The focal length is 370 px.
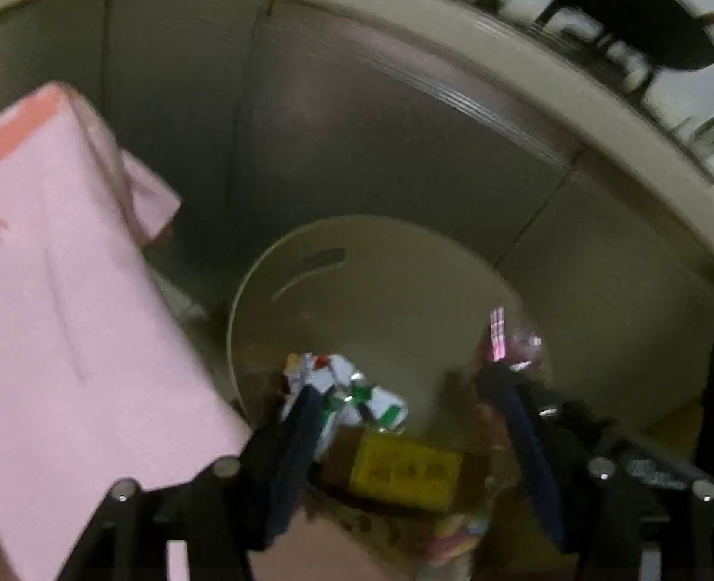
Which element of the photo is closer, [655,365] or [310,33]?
[310,33]

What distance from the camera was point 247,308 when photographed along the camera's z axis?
237 mm

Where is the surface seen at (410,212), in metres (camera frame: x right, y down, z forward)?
(0.055, -0.082, 0.387)

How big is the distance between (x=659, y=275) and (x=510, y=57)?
263 millimetres

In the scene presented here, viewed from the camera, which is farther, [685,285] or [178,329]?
[685,285]

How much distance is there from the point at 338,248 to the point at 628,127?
261mm

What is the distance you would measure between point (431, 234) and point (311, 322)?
0.12 metres

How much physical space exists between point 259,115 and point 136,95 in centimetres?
27.3

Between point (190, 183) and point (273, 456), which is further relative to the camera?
point (190, 183)

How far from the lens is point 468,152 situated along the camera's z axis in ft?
1.05

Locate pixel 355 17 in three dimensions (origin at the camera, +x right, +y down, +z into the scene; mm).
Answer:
(-12, -252, 280)

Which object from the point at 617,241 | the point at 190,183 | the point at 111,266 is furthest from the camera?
the point at 190,183

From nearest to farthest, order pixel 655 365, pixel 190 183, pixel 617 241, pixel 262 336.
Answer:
pixel 262 336 → pixel 617 241 → pixel 655 365 → pixel 190 183

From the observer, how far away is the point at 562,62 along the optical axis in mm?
236

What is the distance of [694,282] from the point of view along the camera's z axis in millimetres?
275

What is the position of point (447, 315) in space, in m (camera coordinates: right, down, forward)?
(0.072, 0.020, 0.292)

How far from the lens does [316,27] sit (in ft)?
1.00

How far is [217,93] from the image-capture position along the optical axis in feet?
1.32

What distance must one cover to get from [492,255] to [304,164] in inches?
9.17

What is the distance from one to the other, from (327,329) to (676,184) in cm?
34.0

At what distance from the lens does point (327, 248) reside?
0.27 m

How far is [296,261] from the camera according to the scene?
0.27 m

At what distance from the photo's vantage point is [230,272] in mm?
618
